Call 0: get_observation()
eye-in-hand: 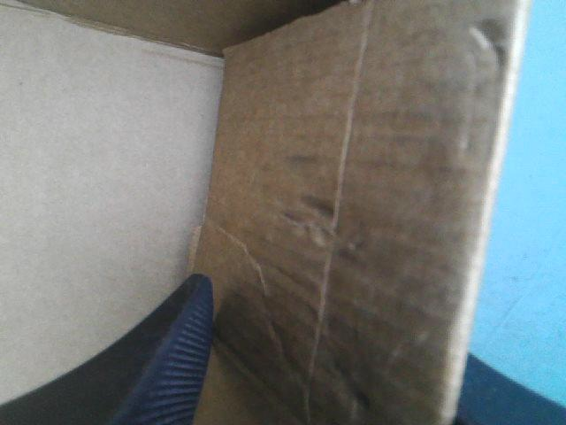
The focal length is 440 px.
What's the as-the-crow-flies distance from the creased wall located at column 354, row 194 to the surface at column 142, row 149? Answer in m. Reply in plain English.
0.105 meters or so.
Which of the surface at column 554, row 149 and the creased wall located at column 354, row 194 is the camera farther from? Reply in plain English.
The surface at column 554, row 149 is further.
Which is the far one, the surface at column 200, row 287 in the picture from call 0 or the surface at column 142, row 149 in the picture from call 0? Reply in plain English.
That's the surface at column 142, row 149 in the picture from call 0.
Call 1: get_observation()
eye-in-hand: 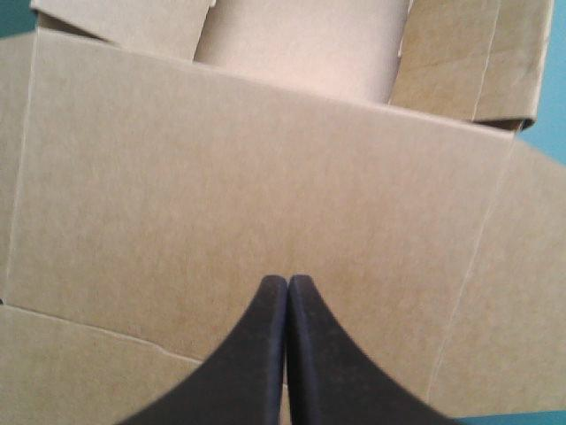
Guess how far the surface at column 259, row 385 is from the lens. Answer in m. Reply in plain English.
0.069 meters.
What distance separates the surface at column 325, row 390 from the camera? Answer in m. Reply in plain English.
The camera is 0.068 meters from the surface at column 325, row 390.
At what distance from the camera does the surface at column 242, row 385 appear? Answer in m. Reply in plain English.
Estimated at 0.069 meters.
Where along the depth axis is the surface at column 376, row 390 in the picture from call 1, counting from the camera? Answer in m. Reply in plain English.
Roughly 0.069 meters from the viewpoint.
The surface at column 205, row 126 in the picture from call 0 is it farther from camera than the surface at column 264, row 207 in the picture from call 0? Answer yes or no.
yes
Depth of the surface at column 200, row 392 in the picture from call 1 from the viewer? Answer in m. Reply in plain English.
The camera is 0.067 meters from the surface at column 200, row 392 in the picture from call 1.
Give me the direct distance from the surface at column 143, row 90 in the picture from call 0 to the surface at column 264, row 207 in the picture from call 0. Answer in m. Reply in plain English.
Straight line: 0.082 meters.
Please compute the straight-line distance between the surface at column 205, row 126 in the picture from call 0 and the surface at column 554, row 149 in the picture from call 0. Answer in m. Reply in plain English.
approx 0.136 meters
